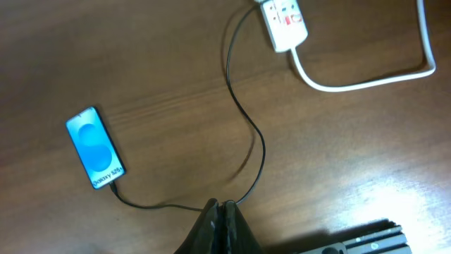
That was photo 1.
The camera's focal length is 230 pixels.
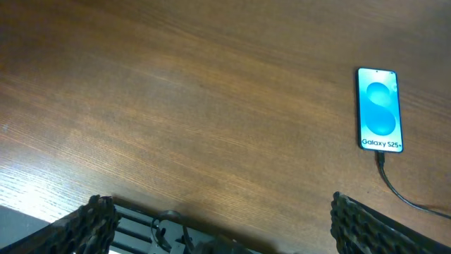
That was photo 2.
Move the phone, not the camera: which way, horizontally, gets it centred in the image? left
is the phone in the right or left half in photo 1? left
